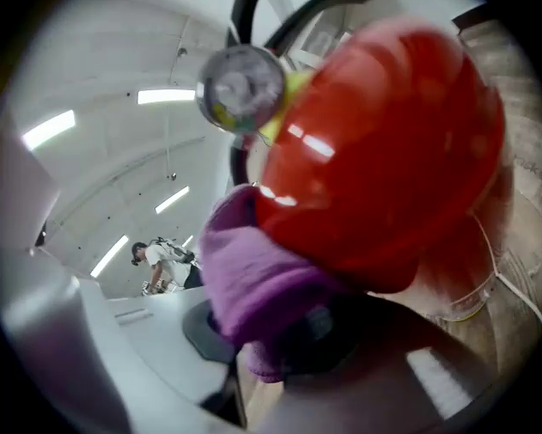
Where along the depth axis is the surface at 184,153, counting from the camera? Use a full sentence.
Relative to the camera, the surface at 184,153 sits at a depth of 2.93 m.
What distance is the surface at 162,159 from the camera at? Use a full sentence.
Along the camera's viewing axis, the surface at 162,159 is 2.48 m out.
Where along the depth axis is the surface at 158,164, counting from the camera? Use a full sentence.
From where the picture was taken, the surface at 158,164 is about 2.45 m away.
Report the point-to-point distance between the surface at 187,117 and the surface at 184,118. Use a full sentence.
The distance separating the surface at 187,117 and the surface at 184,118 is roughly 0.09 m.
what is distance between the surface at 162,159 and the surface at 184,153
Use a full sentence.
In the real scene, the surface at 162,159 and the surface at 184,153 are separated by 0.62 m, point to point.
the depth at the surface at 187,117? Use a full sentence.
The surface at 187,117 lies at roughly 2.29 m from the camera.
